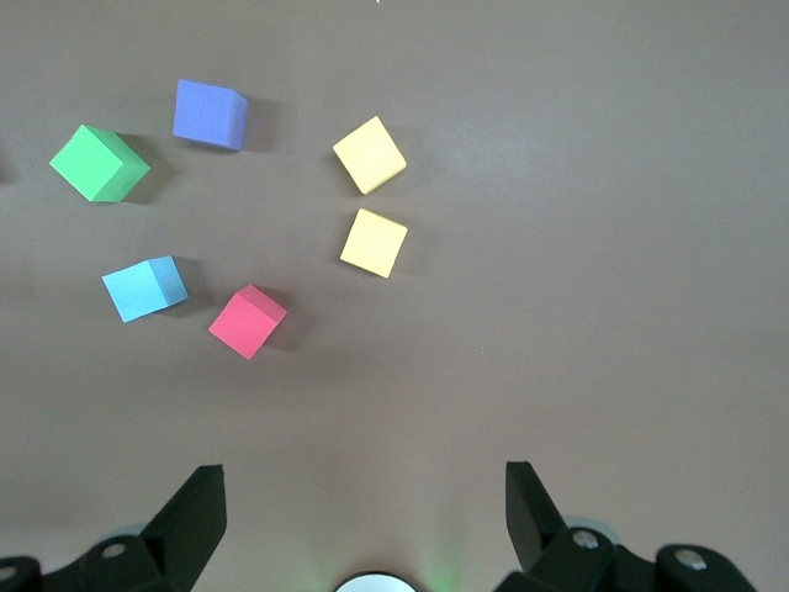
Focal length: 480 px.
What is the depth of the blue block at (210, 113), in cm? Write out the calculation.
Physical size ≈ 6.1 cm
Edges: (204, 142), (216, 87)
Size in the image = sqrt((216 - 204)^2 + (142 - 87)^2) = 56 px
Distance from the camera = focal length * physical size / size in the image = 480 * 6.1 / 56 = 52.3 cm
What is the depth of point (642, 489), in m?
0.68
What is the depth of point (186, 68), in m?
0.57
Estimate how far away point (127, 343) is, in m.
0.63
